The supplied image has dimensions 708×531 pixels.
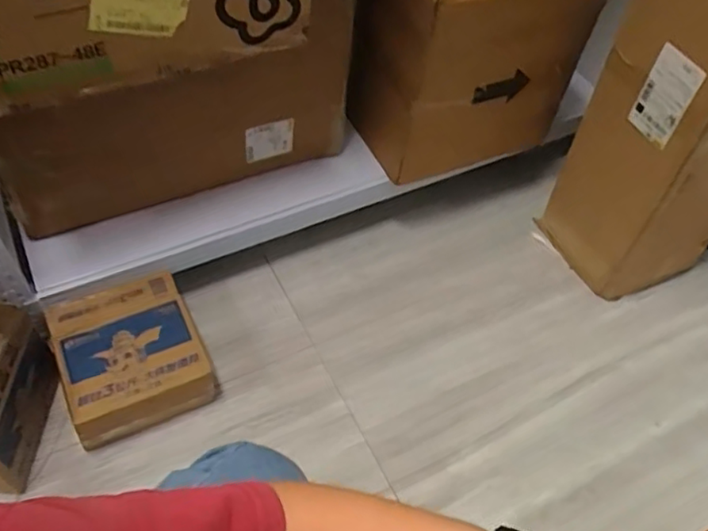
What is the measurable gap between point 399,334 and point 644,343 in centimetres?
44.3

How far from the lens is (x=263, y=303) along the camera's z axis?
1.12 m

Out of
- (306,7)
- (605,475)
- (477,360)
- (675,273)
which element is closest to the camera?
(306,7)

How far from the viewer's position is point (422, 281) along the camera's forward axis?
3.854ft

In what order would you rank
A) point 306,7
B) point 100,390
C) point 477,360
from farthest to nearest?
point 477,360
point 100,390
point 306,7

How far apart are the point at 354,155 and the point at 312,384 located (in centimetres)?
42.3

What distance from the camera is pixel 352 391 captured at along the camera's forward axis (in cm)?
103.1

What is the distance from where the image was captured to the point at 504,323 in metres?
1.15

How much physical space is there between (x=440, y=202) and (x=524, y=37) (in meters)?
0.41

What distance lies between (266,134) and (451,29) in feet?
1.09

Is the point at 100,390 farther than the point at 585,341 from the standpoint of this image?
No

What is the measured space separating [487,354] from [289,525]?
0.80 meters

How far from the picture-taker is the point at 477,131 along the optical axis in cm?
106.9

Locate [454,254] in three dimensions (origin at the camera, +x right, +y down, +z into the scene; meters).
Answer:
(0.196, -0.021, 1.226)

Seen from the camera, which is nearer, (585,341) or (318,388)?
(318,388)

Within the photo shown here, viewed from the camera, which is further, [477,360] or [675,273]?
[675,273]

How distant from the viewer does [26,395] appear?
1.01 meters

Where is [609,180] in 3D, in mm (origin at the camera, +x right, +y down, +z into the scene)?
(444, -148, 1104)

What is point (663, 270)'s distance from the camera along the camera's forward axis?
1.18 metres

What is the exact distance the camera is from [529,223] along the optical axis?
1.29 m

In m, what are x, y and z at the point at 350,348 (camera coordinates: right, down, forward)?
(-0.007, 0.142, 1.072)

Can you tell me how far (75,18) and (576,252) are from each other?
3.107 feet

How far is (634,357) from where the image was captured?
1110 mm
